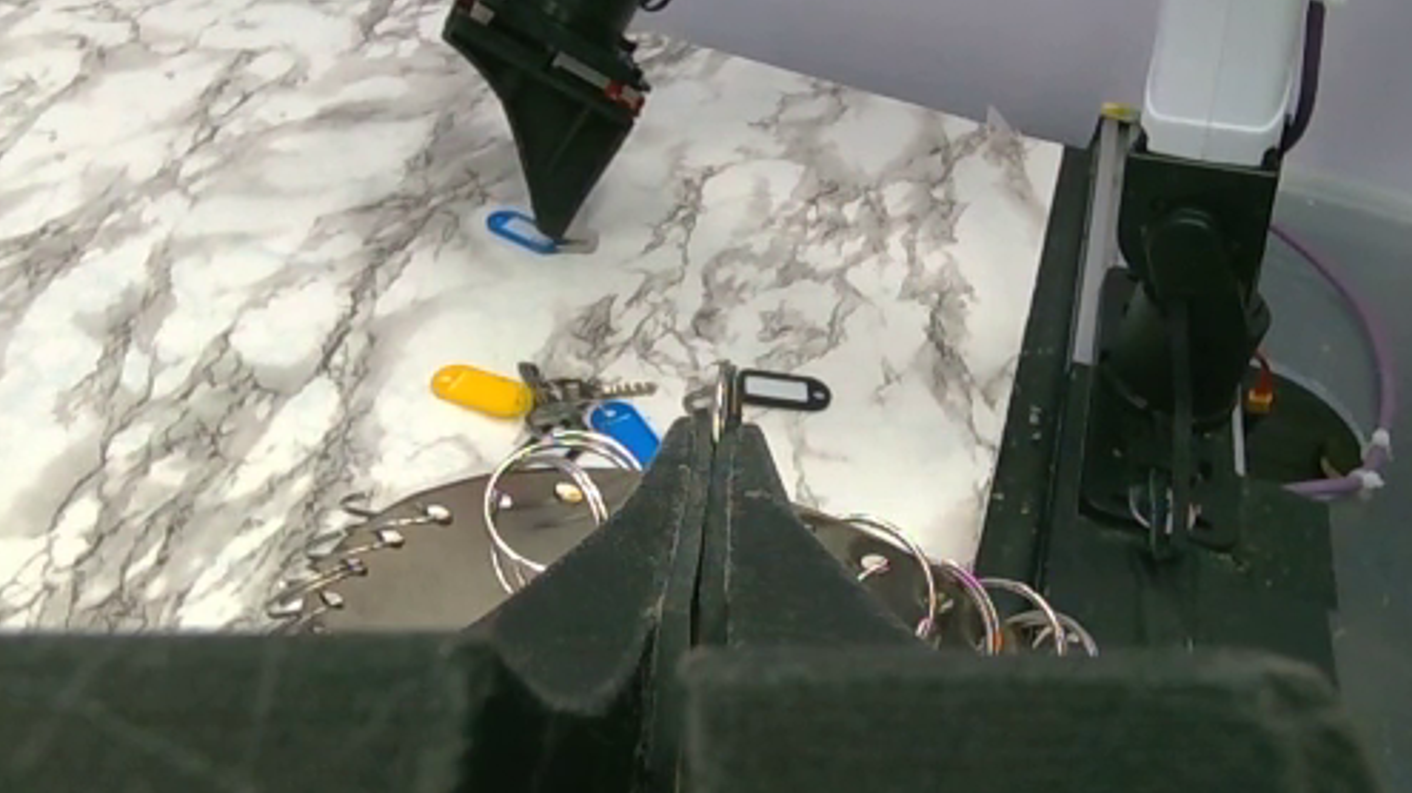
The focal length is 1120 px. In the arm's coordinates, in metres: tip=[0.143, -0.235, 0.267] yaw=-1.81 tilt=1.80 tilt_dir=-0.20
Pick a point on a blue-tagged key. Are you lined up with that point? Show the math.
Blue-tagged key: at (609, 417)
Going straight down, the gripper lands: below the image
Error right in the image ~ -0.035 m
Error up in the image ~ 0.263 m
Image right, in the arm's axes = (cos(yaw), sin(yaw)) = (cos(-1.81), sin(-1.81)) = (-0.237, -0.972)
Image up, in the arm's axes = (-sin(yaw), cos(yaw)) = (0.972, -0.237)
Move = error right * image right + error up * image up = -0.035 * (-0.237, -0.972) + 0.263 * (0.972, -0.237) = (0.264, -0.028) m
New position = tip + move = (0.143, -0.235) + (0.264, -0.028) = (0.407, -0.263) m
Length of the move = sqrt(0.264**2 + (-0.028)**2) = 0.265 m
Lined up (within 0.02 m)? 0.265 >= 0.02, so no
